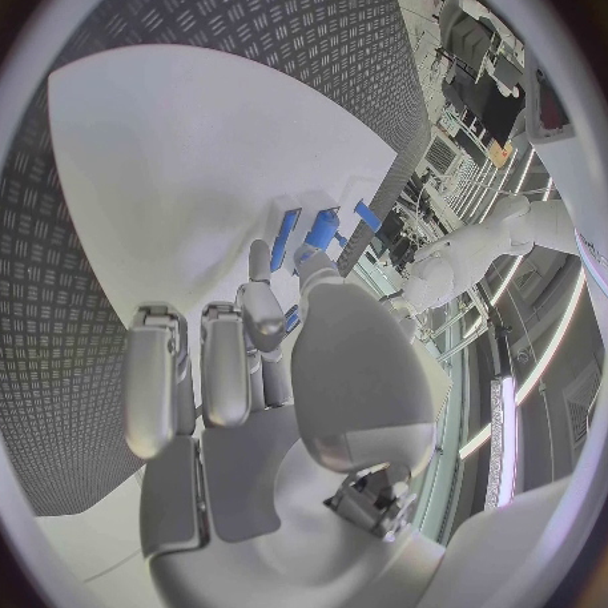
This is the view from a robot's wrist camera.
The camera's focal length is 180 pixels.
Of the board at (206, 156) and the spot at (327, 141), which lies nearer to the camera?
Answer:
The board at (206, 156).
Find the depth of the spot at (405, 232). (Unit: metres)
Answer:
1.569 m.
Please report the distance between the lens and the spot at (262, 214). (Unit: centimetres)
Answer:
12.1 cm.
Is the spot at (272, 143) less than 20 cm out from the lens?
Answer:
Yes.
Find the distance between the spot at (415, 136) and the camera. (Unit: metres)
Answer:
0.276 m.
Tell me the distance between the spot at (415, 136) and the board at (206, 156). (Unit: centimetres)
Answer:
42.5 cm.
